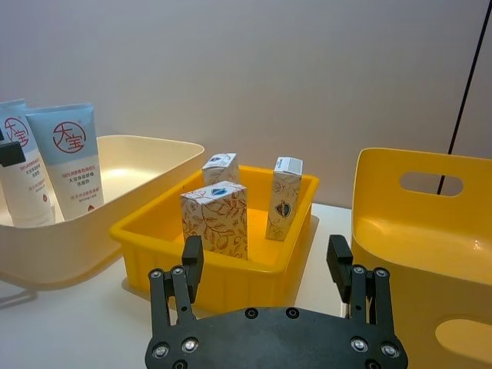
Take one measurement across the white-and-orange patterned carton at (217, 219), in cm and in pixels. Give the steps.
Actual size ≈ 6.8 cm
Endpoints: (182, 220), (246, 219)
Apparent size = √((246 - 182)² + (220 - 219)²) = 64 px
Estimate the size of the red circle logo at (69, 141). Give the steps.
Actual size ≈ 3.8 cm
Endpoints: (69, 121), (69, 153)
Apparent size = 153 - 121 = 32 px
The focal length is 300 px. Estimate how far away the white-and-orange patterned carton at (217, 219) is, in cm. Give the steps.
Depth = focal length × actual size / apparent size = 300 × 6.8 / 64 = 31.9 cm
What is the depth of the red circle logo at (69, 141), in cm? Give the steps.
Depth = focal length × actual size / apparent size = 300 × 3.8 / 32 = 35.6 cm
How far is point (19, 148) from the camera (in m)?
0.27
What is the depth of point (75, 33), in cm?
59.1
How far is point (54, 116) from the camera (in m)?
0.35
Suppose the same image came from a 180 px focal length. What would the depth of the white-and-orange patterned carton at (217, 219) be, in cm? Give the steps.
Depth = focal length × actual size / apparent size = 180 × 6.8 / 64 = 19.1 cm
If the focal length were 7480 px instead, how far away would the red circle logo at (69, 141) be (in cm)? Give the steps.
Depth = focal length × actual size / apparent size = 7480 × 3.8 / 32 = 888.2 cm
